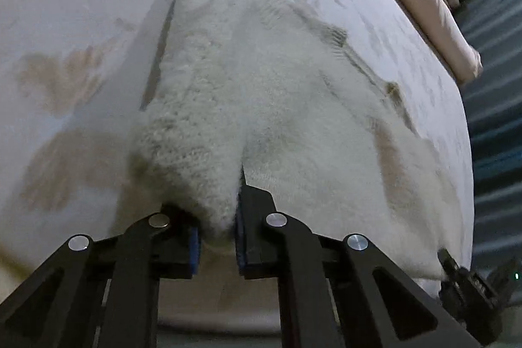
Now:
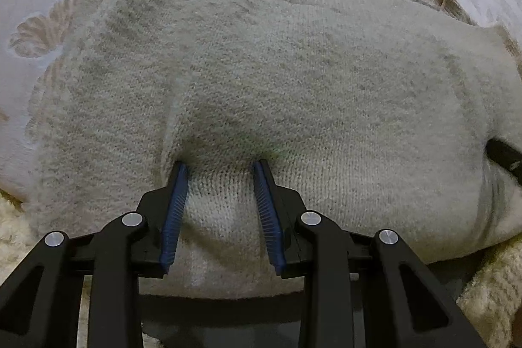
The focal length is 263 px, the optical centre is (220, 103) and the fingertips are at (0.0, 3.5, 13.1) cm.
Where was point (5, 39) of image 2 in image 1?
[5, 62]
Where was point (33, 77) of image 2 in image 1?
[34, 140]
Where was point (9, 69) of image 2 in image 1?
[5, 108]
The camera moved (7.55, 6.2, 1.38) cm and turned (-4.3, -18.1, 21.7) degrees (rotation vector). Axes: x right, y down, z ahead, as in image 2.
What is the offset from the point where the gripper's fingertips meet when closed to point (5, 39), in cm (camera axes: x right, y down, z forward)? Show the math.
In image 1: (5, 62)
Lens distortion: too large to triangulate
Depth ≈ 15.8 cm
Right of the camera ≈ -17.8 cm
Down from the camera ≈ -5.3 cm
From the fingertips = (right, down, depth) − fingertips = (-17.8, -5.3, 15.8) − (0.0, 3.5, 13.1) = (-17.8, -8.8, 2.7) cm
Would closing now pinch that exact spot? no
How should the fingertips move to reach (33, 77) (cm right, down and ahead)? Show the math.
In image 1: (34, 140)
Lens distortion: too large to triangulate
Depth ≈ 14.8 cm
Right of the camera ≈ -13.0 cm
Down from the camera ≈ -1.9 cm
From the fingertips = (right, down, depth) − fingertips = (-13.0, -1.9, 14.8) − (0.0, 3.5, 13.1) = (-13.0, -5.4, 1.7) cm
Would closing now pinch that exact spot? no
